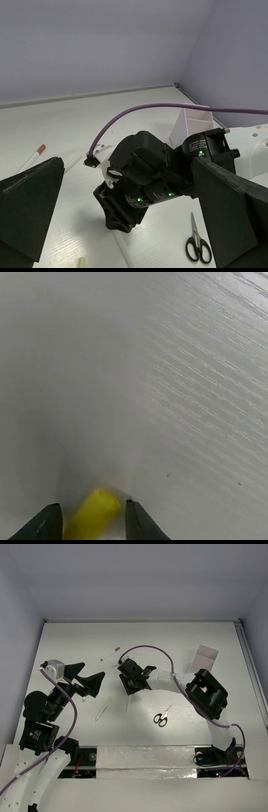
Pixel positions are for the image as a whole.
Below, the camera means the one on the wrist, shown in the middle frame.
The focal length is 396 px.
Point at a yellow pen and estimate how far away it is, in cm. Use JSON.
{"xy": [85, 529], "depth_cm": 15.3}
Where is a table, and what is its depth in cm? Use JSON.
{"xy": [264, 368], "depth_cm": 13.1}
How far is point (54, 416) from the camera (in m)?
0.143
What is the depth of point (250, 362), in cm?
13.1
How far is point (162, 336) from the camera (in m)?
0.130
